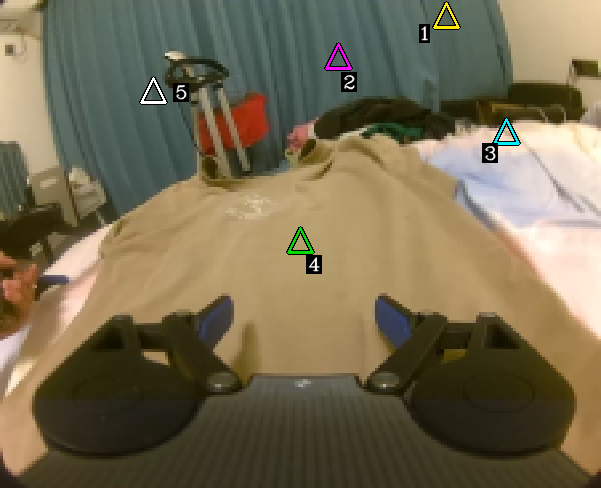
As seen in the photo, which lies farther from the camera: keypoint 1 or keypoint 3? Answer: keypoint 1
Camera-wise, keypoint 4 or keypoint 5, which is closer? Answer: keypoint 4
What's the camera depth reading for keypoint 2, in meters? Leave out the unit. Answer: 1.23
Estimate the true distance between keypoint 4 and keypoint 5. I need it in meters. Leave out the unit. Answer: 1.52
